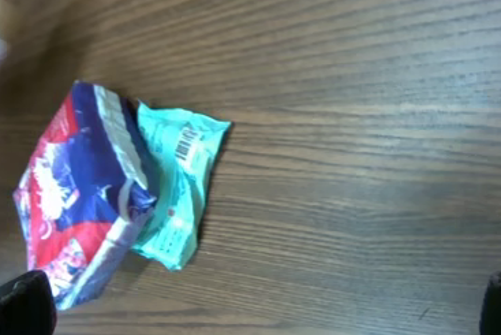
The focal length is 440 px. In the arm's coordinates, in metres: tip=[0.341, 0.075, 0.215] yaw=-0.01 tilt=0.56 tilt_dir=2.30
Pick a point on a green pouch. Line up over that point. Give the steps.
Green pouch: pixel (182, 134)
Where the gripper would land: (393, 177)
Offset right in the picture ~ -0.158 m
Offset up in the picture ~ 0.027 m
Picture right, in the arm's axes = (cos(yaw), sin(yaw)) = (cos(-0.01), sin(-0.01)) = (1.000, -0.010)
Picture up, in the arm's axes = (-sin(yaw), cos(yaw)) = (0.010, 1.000)
Move = offset right * picture right + offset up * picture up = -0.158 * (1.000, -0.010) + 0.027 * (0.010, 1.000) = (-0.158, 0.029) m
New position = tip + move = (0.341, 0.075) + (-0.158, 0.029) = (0.183, 0.104) m
Distance to move = sqrt((-0.158)**2 + 0.029**2) = 0.161 m
Already lined up (within 0.02 m)? 0.161 >= 0.02, so no
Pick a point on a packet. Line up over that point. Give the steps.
Packet: pixel (85, 197)
Where the gripper would land: (393, 177)
Offset right in the picture ~ -0.193 m
Offset up in the picture ~ -0.015 m
Picture right, in the arm's axes = (cos(yaw), sin(yaw)) = (cos(-0.01), sin(-0.01)) = (1.000, -0.010)
Picture up, in the arm's axes = (-sin(yaw), cos(yaw)) = (0.010, 1.000)
Move = offset right * picture right + offset up * picture up = -0.193 * (1.000, -0.010) + (-0.015) * (0.010, 1.000) = (-0.193, -0.013) m
New position = tip + move = (0.341, 0.075) + (-0.193, -0.013) = (0.148, 0.062) m
Distance to move = sqrt((-0.193)**2 + (-0.013)**2) = 0.193 m
Already lined up (within 0.02 m)? 0.193 >= 0.02, so no
